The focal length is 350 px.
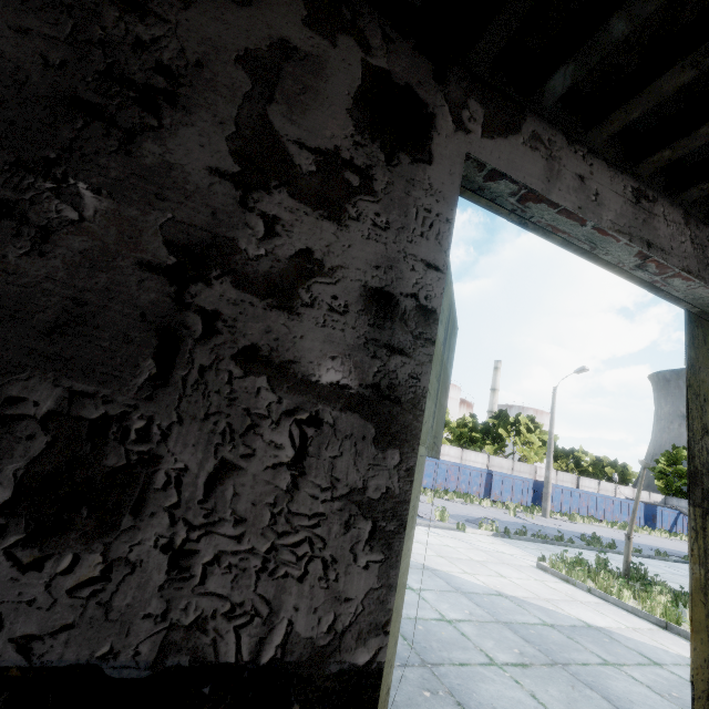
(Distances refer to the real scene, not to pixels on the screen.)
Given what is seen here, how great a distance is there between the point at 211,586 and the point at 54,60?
7.02 feet

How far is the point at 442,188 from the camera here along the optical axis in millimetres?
2037

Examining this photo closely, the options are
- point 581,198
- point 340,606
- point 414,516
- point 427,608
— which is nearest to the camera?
point 340,606

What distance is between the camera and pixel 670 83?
2.12m

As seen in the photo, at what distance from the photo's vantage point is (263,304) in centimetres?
156

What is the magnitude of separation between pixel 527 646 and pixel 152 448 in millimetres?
6000

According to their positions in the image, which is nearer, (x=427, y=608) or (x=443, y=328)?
(x=443, y=328)

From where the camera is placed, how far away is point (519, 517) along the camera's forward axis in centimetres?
2036

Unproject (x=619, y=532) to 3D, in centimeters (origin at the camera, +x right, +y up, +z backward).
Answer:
(1844, -1236, -2464)

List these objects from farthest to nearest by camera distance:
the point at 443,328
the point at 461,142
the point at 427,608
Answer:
the point at 427,608 > the point at 443,328 > the point at 461,142

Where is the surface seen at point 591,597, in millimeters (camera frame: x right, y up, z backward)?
(5202, -5348, -7797)

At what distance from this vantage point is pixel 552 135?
8.13 feet

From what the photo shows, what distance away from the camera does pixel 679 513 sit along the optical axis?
108 ft

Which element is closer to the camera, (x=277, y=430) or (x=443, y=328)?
(x=277, y=430)

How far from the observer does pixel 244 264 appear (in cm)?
156

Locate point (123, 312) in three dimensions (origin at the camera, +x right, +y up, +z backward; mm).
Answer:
(-886, 159, -1360)

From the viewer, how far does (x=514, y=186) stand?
7.67ft

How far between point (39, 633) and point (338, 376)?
52.2 inches

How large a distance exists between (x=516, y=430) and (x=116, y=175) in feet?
147

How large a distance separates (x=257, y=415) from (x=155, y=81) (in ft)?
4.97

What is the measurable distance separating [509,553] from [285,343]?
11.8 meters

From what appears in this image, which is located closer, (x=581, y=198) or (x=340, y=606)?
(x=340, y=606)

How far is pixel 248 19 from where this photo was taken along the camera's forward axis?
5.74ft
